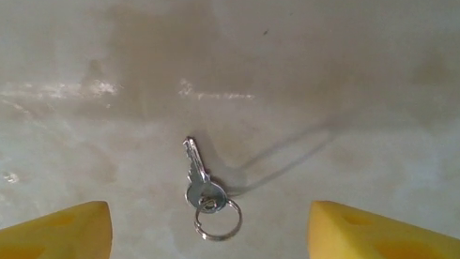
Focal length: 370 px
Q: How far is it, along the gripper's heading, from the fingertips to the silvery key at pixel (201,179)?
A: 2.9 centimeters
